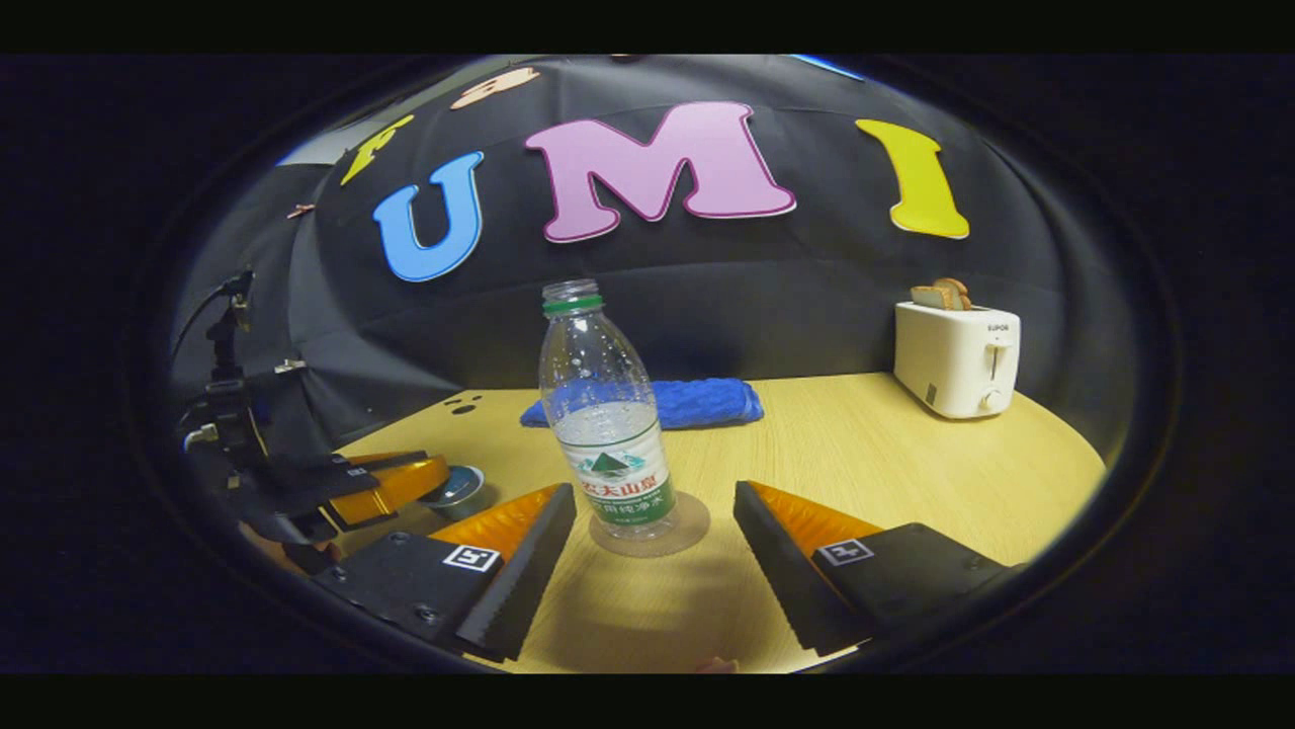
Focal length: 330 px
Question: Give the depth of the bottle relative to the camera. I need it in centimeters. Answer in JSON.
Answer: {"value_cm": 18.7}

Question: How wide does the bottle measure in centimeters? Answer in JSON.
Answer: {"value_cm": 6.6}

